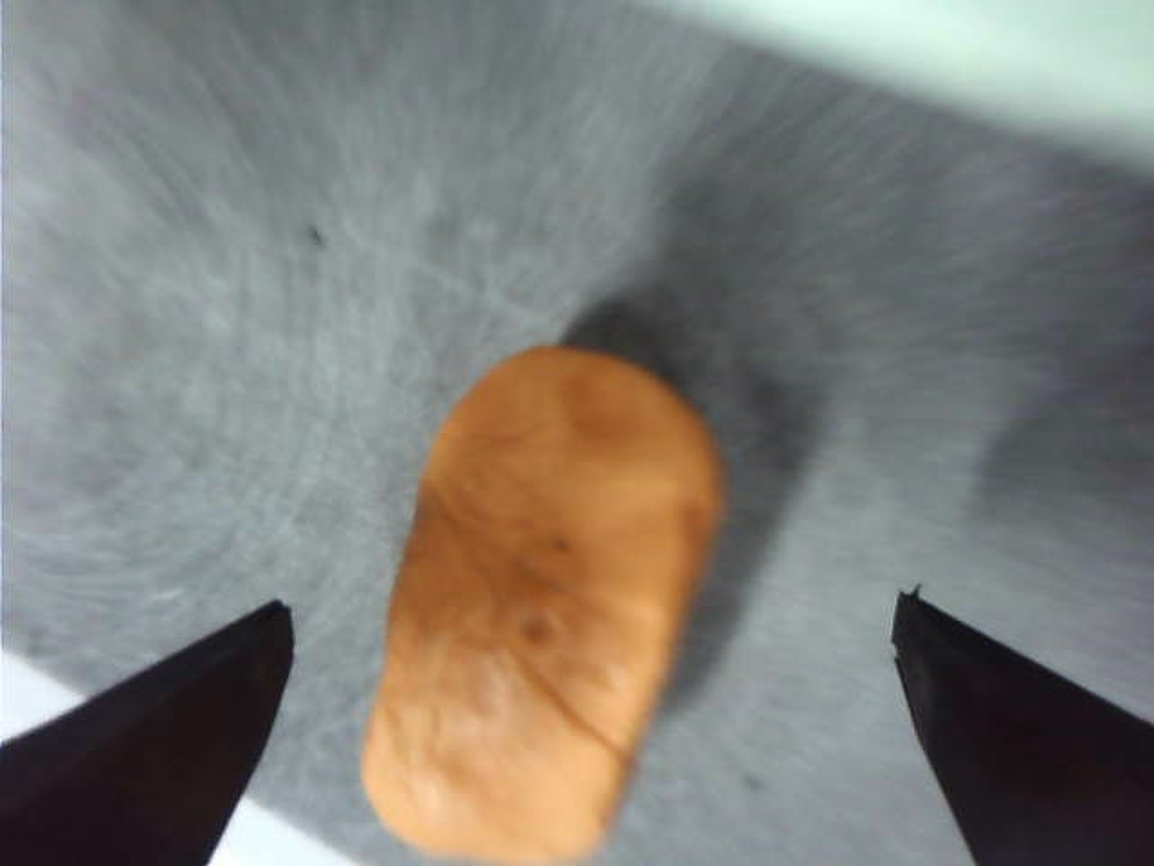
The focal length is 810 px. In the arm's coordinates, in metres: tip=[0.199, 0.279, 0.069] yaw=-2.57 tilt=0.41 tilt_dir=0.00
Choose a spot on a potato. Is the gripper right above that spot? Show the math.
Potato: at (545, 592)
Going straight down, the gripper lands at: (598, 625)
Error right in the image ≈ -0.008 m
Error up in the image ≈ 0.004 m
Image right, in the arm's axes = (cos(yaw), sin(yaw)) = (cos(-2.57), sin(-2.57)) = (-0.841, -0.541)
Image up, in the arm's axes = (-sin(yaw), cos(yaw)) = (0.541, -0.841)
Move = error right × image right + error up × image up = -0.008 × (-0.841, -0.541) + 0.004 × (0.541, -0.841) = (0.009, 0.001) m
Target = tip + move = (0.199, 0.279) + (0.009, 0.001) = (0.208, 0.280) m
Length of the move = √(0.009² + 0.001²) = 0.009 m
Lined up (within 0.02 m)? 0.009 < 0.02, so yes
